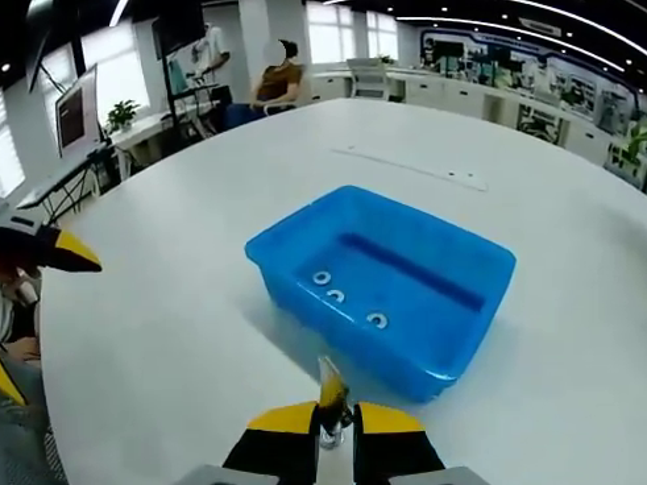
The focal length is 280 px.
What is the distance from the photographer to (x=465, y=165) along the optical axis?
425 millimetres

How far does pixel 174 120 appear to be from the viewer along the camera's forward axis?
1.59 meters

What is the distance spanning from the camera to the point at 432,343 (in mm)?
176

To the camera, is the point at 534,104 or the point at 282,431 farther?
the point at 534,104

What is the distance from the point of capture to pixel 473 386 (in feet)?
0.48

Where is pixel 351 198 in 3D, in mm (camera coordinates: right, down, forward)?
(25, -41, 257)

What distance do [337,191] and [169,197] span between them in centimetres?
33.2

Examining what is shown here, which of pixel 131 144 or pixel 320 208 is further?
pixel 131 144

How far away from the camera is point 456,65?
3.41 metres

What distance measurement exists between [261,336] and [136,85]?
4.44 metres

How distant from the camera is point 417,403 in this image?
0.477 ft

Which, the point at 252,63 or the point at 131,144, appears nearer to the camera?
the point at 131,144

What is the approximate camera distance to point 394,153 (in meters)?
0.47

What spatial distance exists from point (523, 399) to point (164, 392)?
0.26m

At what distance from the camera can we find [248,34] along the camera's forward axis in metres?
3.15

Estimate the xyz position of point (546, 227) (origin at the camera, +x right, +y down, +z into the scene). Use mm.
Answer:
(288, -27, 277)

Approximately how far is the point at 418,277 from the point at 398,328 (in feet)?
0.18

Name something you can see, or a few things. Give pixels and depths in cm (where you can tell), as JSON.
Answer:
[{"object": "tweezers", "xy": [331, 390]}, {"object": "container", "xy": [377, 280], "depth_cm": 22.9}]
